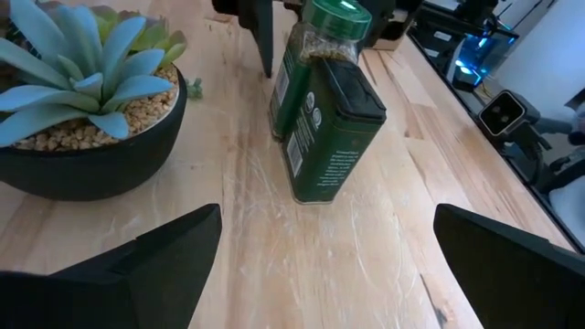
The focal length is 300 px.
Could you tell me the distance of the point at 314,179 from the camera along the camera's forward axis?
0.192m

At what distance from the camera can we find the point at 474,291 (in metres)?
0.085

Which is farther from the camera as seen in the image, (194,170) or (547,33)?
(547,33)

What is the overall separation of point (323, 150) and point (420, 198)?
0.131m

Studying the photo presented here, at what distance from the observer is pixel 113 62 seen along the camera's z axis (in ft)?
0.358

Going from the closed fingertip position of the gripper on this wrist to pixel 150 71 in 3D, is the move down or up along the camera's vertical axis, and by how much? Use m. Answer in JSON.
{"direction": "up", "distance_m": 0.059}

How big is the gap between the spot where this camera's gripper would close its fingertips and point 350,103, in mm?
79

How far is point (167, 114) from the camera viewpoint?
14.6 cm

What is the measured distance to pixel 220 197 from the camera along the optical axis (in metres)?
0.196

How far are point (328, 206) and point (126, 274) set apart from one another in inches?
6.80

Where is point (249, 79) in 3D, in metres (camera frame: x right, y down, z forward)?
(-0.047, -0.090, 0.301)

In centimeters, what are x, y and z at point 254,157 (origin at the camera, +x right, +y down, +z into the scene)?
(-3.2, -0.8, 23.0)

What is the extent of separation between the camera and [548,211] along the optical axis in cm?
31.0

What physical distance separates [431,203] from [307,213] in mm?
122

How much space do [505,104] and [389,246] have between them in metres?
0.271

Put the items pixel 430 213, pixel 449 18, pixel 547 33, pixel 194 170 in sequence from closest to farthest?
pixel 194 170 < pixel 430 213 < pixel 449 18 < pixel 547 33

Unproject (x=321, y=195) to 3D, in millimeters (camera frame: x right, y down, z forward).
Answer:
(18, 19, 208)

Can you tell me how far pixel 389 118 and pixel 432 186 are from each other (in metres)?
0.097

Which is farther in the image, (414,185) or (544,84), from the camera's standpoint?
(544,84)

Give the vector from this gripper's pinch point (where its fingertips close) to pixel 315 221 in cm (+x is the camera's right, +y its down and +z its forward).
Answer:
(0.4, 1.9, 9.8)

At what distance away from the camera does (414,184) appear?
271 millimetres

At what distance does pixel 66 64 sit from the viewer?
0.102 metres

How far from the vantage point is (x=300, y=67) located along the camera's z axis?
0.197 metres

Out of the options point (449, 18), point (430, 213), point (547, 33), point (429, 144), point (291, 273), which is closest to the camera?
point (291, 273)

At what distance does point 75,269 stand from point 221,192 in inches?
5.51

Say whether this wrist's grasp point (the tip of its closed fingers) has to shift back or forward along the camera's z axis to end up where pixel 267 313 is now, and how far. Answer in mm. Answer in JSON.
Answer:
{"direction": "forward", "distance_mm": 48}

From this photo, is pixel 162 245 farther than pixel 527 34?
No
